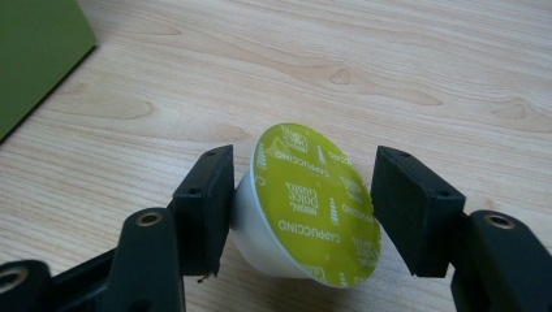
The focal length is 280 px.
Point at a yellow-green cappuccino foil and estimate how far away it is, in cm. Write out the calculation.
Pixel: (315, 200)
Opposite edges: (270, 128), (362, 281)
Apparent span = sqrt((362 - 270)^2 + (281 - 128)^2) = 179 px
Real span: about 5.1 cm
Depth = focal length * real span / apparent span = 280 * 5.1 / 179 = 8.0 cm
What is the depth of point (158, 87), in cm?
15.4
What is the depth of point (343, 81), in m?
0.166
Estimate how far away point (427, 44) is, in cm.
19.1
